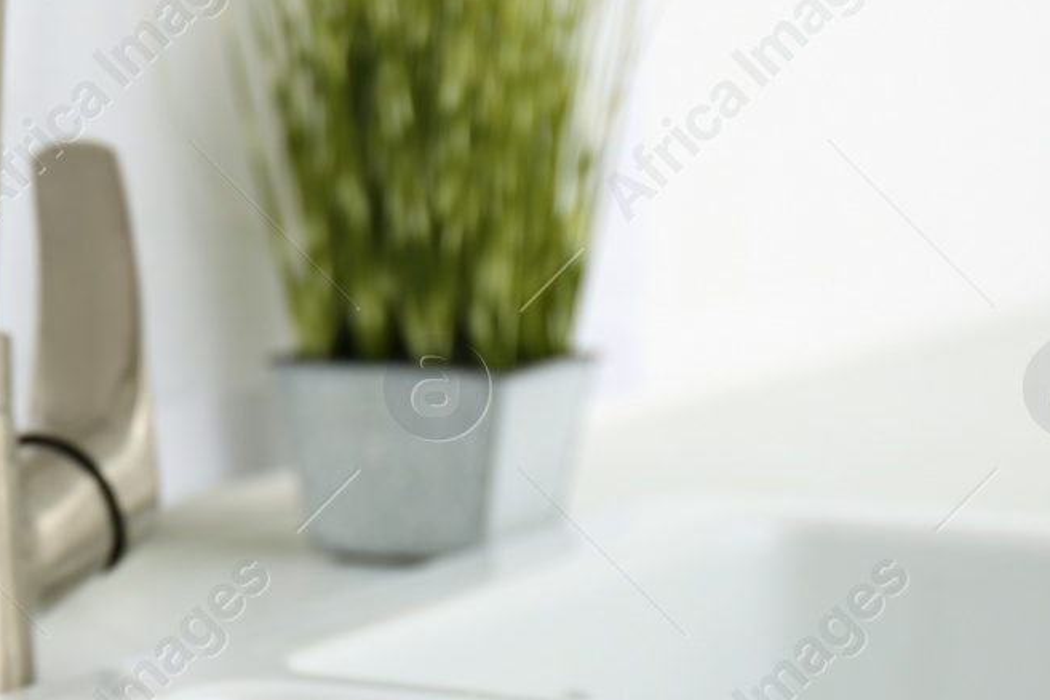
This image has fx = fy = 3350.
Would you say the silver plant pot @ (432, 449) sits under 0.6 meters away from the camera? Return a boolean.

false

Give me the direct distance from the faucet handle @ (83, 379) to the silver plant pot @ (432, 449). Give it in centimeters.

9.9 centimeters

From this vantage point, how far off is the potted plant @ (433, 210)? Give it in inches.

34.0 inches

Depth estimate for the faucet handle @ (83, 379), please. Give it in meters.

0.807 meters

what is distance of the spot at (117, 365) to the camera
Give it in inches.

31.7 inches

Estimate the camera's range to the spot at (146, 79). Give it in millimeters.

887 millimeters

